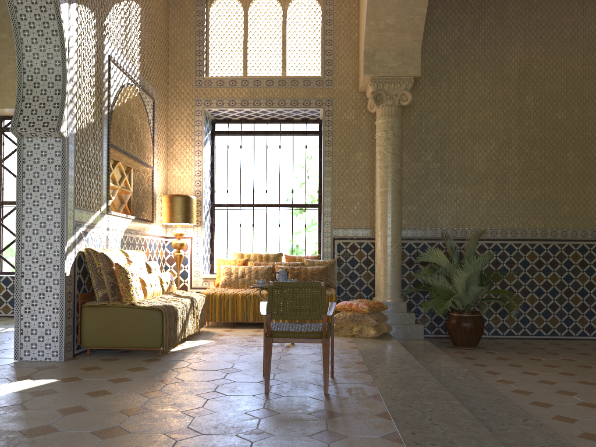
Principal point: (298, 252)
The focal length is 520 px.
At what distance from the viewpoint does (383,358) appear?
754cm

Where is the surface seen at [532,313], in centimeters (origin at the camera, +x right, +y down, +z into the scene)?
(541, 141, 1187)

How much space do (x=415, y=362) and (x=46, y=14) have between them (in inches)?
274

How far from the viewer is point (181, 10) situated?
40.0 feet

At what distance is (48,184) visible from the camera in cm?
715

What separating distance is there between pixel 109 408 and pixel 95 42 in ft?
19.4

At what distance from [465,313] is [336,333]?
2757 mm

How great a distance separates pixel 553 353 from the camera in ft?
33.4

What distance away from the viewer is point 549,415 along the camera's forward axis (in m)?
6.06

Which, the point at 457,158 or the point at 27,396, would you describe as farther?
the point at 457,158

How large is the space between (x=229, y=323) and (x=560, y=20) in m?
10.3

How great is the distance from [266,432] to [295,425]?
0.30m

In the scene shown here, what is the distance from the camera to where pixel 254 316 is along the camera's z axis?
1071 centimetres

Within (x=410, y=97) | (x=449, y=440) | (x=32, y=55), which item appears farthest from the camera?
(x=410, y=97)

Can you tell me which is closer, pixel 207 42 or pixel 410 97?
pixel 410 97

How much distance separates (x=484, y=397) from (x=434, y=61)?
338 inches

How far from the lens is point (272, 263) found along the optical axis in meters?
11.6

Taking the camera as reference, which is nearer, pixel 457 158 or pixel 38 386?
pixel 38 386

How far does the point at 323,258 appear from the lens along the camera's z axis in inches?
473

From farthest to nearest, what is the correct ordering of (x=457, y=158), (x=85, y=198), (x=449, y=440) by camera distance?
(x=457, y=158) > (x=85, y=198) > (x=449, y=440)

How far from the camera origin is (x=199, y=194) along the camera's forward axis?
1213cm

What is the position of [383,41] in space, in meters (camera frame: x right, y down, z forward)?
(1.79, -4.42, 10.80)

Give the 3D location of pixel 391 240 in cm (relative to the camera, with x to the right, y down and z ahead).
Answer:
(200, -25, 1106)
